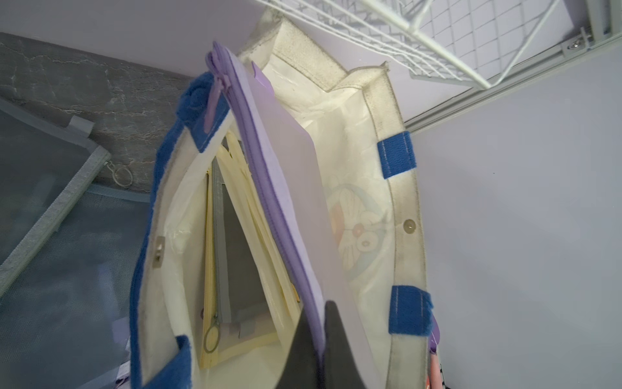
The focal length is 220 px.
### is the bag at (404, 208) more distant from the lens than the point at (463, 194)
Nope

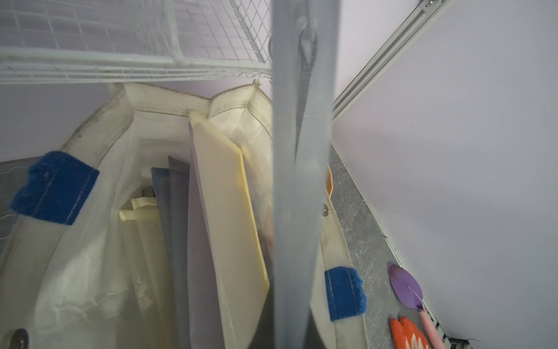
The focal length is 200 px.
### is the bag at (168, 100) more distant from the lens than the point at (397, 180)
Nope

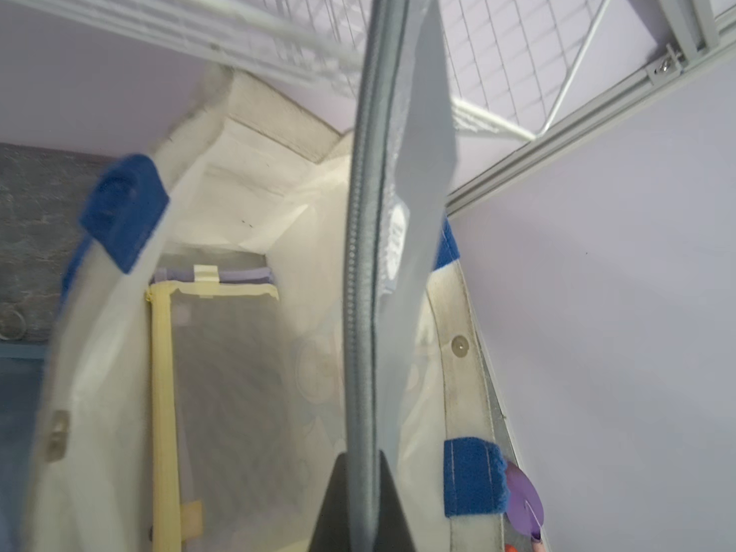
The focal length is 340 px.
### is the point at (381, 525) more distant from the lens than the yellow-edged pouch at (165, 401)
Nope

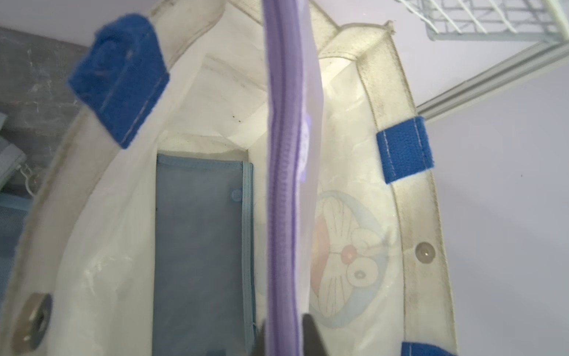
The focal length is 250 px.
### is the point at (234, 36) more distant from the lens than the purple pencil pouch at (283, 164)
Yep

